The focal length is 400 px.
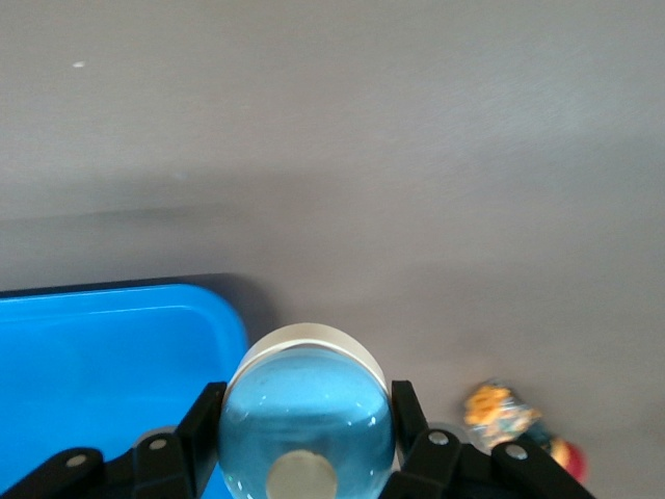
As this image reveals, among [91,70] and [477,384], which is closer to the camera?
[91,70]

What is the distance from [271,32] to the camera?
0.228 metres

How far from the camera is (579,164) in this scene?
9.75 inches

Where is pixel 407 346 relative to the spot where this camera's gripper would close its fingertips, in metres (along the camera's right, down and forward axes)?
(0.060, 0.005, 0.108)

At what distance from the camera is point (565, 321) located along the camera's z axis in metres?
0.270

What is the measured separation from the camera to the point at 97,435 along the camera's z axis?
0.280 meters

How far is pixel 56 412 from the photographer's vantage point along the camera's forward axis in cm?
27.6

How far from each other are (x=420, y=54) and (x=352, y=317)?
0.166 metres

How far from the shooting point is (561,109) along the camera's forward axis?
0.788 feet

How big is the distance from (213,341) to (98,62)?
0.594ft

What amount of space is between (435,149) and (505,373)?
16.1cm

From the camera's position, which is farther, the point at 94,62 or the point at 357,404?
the point at 94,62

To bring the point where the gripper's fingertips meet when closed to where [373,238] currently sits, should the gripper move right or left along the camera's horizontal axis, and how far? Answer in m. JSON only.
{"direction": "right", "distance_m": 0.035}

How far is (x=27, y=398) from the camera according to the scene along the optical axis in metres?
0.274

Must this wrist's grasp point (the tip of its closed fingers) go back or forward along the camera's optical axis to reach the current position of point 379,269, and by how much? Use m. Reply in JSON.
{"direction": "forward", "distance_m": 0.096}

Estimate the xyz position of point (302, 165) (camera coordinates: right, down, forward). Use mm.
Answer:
(-19, -52, 244)

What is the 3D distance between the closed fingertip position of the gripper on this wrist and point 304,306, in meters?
0.103

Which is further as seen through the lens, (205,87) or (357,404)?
(205,87)

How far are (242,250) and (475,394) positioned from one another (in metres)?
0.187

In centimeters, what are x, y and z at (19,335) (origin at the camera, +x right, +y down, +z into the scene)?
(-20.9, 5.6, 26.4)

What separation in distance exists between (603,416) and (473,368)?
0.105 meters

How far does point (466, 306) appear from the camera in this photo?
0.266 m

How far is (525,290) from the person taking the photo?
0.869 ft

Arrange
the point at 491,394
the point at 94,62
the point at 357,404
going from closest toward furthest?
1. the point at 357,404
2. the point at 94,62
3. the point at 491,394

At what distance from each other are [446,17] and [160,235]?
8.44 inches

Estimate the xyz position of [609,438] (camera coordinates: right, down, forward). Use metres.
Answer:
(0.200, 0.137, 0.291)

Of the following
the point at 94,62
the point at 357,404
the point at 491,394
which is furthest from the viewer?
the point at 491,394
